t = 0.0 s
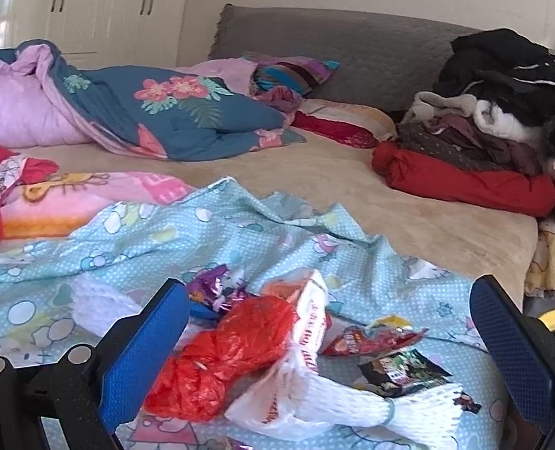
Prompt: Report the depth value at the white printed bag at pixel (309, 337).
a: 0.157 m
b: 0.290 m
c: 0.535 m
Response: b

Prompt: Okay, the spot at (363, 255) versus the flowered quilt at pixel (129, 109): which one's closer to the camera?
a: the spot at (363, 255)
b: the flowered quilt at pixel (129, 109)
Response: a

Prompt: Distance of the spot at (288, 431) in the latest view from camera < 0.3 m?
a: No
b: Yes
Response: b

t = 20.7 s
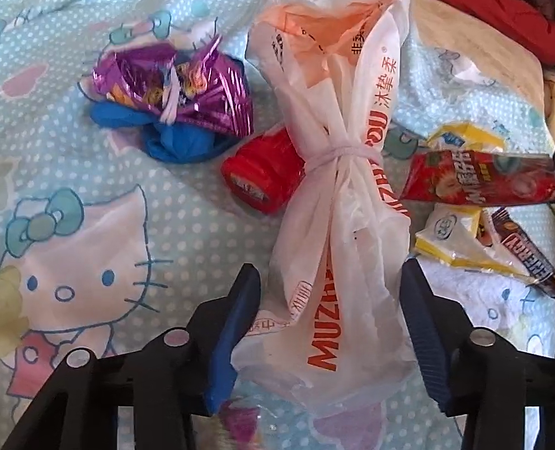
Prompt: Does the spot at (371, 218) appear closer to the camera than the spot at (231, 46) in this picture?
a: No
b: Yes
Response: b

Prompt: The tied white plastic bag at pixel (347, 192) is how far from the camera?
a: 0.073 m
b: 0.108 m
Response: b

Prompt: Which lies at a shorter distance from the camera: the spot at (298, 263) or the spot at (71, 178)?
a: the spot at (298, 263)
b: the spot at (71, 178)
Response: a

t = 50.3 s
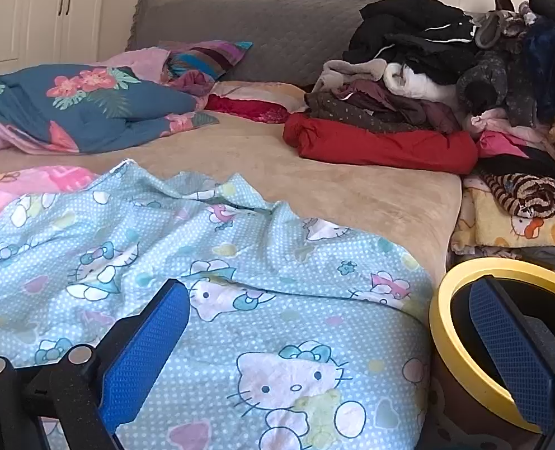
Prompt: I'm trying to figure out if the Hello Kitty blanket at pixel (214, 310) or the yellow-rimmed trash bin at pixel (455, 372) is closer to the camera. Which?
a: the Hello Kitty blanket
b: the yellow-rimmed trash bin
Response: b

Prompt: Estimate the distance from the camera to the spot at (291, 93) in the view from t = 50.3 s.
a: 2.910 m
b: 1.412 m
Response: b

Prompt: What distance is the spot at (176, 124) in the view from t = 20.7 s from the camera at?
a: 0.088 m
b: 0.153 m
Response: b

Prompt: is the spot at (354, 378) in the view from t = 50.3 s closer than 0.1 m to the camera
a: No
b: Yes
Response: a

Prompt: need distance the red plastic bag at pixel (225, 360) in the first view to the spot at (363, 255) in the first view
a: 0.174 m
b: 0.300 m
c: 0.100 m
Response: b

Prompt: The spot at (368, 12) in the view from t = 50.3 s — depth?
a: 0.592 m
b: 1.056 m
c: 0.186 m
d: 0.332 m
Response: b

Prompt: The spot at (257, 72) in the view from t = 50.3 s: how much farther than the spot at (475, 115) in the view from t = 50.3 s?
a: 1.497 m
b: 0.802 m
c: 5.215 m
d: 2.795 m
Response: b

